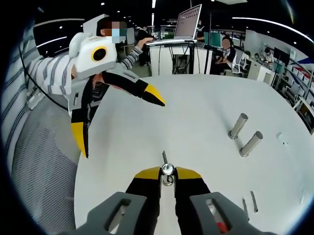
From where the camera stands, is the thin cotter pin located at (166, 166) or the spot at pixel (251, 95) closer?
the thin cotter pin located at (166, 166)
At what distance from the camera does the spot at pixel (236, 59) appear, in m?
about 1.611 metres
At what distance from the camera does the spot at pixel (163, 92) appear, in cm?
about 36.9 centimetres
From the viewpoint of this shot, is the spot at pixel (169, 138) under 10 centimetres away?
no
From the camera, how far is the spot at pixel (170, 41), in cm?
about 43.2 centimetres
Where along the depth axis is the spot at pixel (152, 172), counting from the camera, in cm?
about 9.4 centimetres
